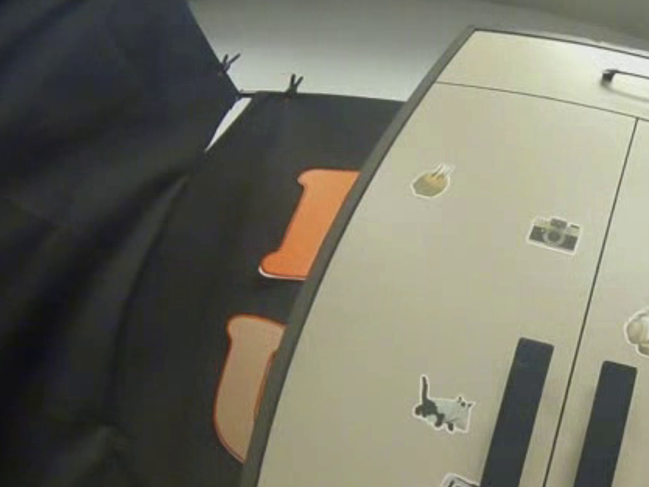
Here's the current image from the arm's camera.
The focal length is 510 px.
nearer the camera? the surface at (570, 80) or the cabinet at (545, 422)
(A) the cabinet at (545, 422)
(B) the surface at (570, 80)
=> A
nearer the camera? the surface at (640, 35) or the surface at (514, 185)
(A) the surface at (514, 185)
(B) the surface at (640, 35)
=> A
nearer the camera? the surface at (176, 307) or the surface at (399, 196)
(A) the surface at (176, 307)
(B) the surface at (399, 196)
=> B
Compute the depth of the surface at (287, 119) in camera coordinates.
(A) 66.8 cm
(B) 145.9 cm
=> B
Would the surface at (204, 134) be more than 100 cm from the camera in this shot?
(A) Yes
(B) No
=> A
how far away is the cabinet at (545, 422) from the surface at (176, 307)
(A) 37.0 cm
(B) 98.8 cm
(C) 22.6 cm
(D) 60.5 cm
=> B
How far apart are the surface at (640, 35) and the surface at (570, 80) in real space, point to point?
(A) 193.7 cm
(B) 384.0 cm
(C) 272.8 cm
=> A
